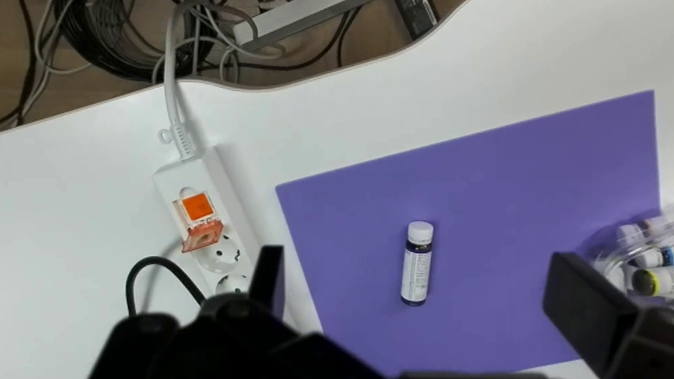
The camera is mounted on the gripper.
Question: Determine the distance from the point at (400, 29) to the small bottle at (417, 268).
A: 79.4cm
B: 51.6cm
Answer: A

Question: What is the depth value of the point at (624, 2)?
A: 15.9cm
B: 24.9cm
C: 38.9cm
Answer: C

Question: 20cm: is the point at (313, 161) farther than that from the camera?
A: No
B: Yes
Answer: B

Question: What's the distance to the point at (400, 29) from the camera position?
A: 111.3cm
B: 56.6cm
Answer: A

